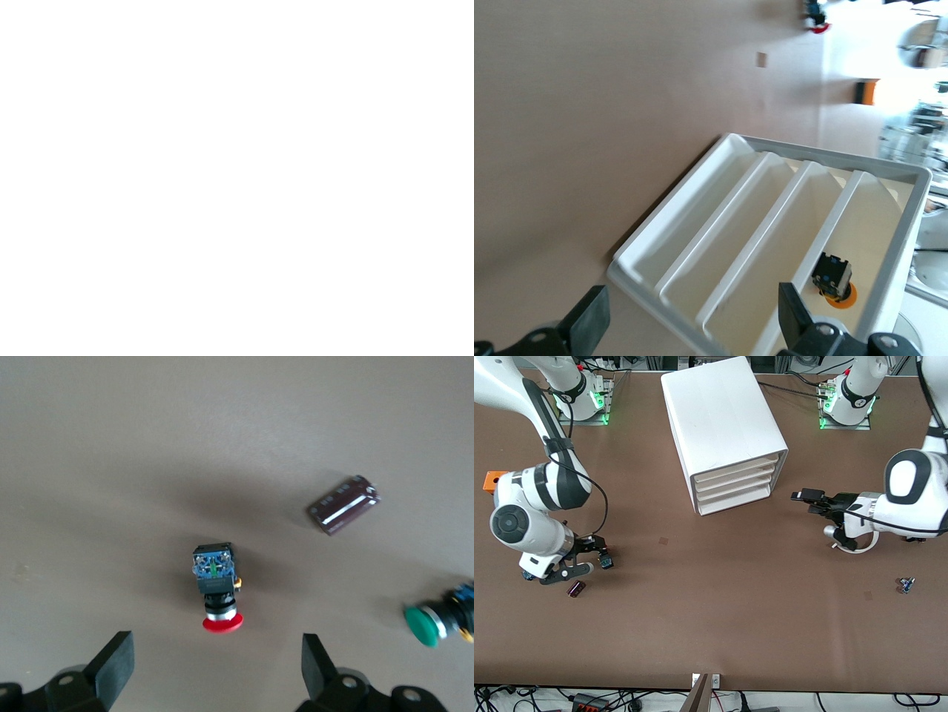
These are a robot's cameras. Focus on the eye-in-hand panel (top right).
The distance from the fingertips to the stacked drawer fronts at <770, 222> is 0.203 meters.
